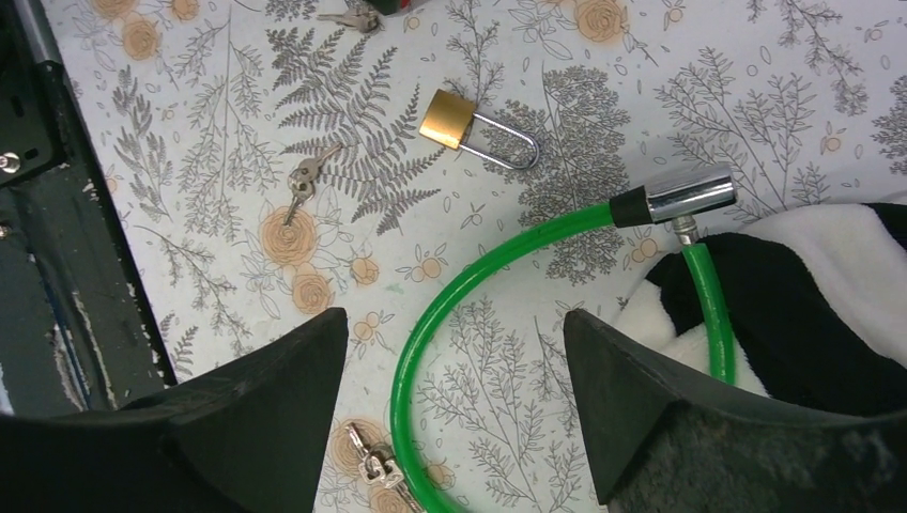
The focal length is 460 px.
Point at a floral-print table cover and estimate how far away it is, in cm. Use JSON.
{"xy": [652, 88], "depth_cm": 27.5}
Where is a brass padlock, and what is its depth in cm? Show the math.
Position in the image: (451, 112)
Edges: (428, 110), (538, 158)
Size in pixels = √((538 - 428)² + (158 - 110)²) = 120 px
Real size ≈ 7.3 cm
Depth = focal length · real size / size in pixels = 460 · 7.3 / 120 = 28.0 cm
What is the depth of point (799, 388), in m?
0.218
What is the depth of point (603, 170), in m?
0.279
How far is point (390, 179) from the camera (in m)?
0.296
